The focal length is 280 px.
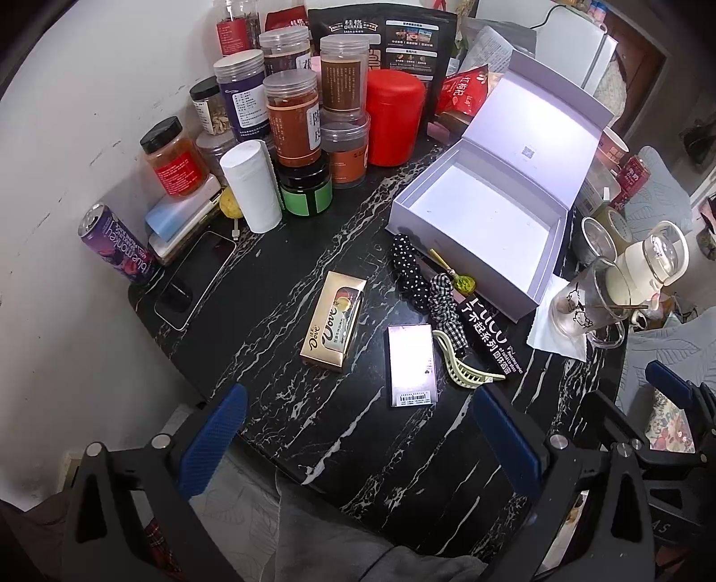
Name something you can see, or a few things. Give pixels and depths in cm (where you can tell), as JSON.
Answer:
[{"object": "small purple carton", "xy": [412, 365], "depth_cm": 28.8}, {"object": "black PUCO packet", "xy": [492, 336], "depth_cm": 28.9}, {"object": "gold Dove chocolate box", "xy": [334, 327], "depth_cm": 27.8}, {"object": "white tube", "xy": [251, 186], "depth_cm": 28.4}, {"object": "drink can", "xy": [117, 249]}, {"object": "red canister", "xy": [394, 123], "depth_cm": 33.9}]

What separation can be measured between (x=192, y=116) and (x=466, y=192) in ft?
1.46

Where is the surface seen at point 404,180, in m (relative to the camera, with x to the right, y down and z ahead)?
(0.079, -0.201, 0.414)

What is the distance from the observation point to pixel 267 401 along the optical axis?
11.16 inches

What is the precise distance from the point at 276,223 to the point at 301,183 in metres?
0.07

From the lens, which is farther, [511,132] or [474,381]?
[511,132]

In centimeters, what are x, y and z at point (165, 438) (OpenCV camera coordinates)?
(-5.8, 4.1, 6.1)

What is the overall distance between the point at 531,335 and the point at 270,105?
16.62 inches

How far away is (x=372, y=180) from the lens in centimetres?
41.1

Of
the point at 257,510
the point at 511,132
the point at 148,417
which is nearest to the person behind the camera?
the point at 511,132

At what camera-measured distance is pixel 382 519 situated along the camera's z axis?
235 millimetres

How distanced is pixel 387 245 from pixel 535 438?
12.73 inches

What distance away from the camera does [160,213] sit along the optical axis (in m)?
0.30

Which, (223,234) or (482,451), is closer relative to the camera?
(482,451)

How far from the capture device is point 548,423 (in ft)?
0.90

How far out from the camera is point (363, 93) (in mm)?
276

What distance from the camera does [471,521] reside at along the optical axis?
229 mm

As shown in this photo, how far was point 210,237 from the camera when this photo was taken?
0.36 m
